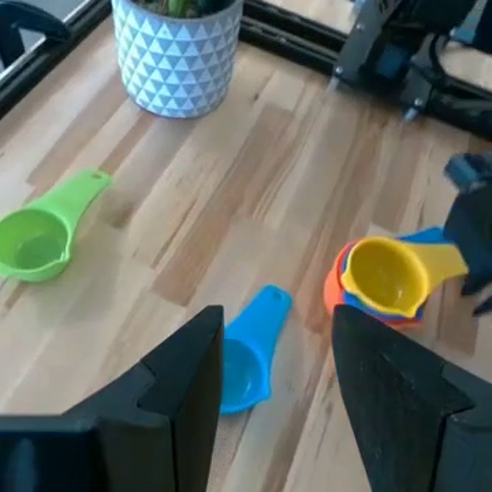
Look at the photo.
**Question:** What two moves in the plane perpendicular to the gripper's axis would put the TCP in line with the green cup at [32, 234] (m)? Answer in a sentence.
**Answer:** The alignment correction needed for the green cup at [32, 234] in the tool frame is 0.205 meters left and 0.069 meters down.

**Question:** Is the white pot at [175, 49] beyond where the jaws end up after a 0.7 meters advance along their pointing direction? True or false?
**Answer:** false

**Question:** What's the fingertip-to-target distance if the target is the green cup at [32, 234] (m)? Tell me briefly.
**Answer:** About 0.360 meters straight-line.

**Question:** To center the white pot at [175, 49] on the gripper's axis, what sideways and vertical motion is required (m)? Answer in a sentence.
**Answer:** Move 0.077 meters left and 0.092 meters up.

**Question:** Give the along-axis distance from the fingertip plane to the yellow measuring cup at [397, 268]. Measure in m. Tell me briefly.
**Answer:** 0.278 meters or so.

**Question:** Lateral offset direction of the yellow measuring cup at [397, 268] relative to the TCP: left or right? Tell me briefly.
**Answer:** My answer: right.

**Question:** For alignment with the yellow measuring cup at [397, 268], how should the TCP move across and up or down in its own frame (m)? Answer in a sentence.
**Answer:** Move the gripper 0.129 meters right and 0.098 meters down.

